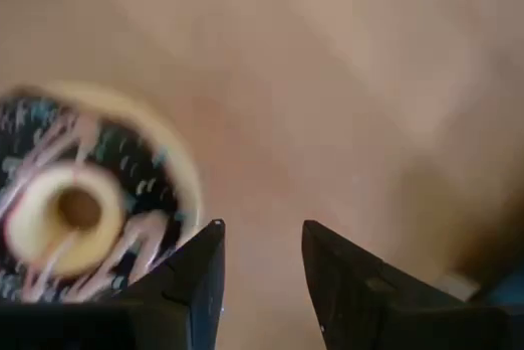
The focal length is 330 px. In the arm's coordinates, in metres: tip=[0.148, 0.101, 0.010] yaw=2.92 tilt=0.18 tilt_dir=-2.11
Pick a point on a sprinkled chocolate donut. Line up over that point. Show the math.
Sprinkled chocolate donut: at (54, 210)
Going straight down, the gripper lands at: (261, 212)
Gap right in the picture: about -0.069 m
Gap up in the picture: about 0.010 m
Picture right, in the arm's axes = (cos(yaw), sin(yaw)) = (cos(2.92), sin(2.92)) = (-0.976, 0.220)
Picture up, in the arm's axes = (-sin(yaw), cos(yaw)) = (-0.220, -0.976)
Move = gap right * picture right + gap up * picture up = -0.069 * (-0.976, 0.220) + 0.010 * (-0.220, -0.976) = (0.065, -0.025) m
New position = tip + move = (0.148, 0.101) + (0.065, -0.025) = (0.213, 0.076) m
Distance to move = sqrt(0.065^2 + (-0.025)^2) = 0.070 m
Lined up already (within 0.02 m)? 0.070 >= 0.02, so no
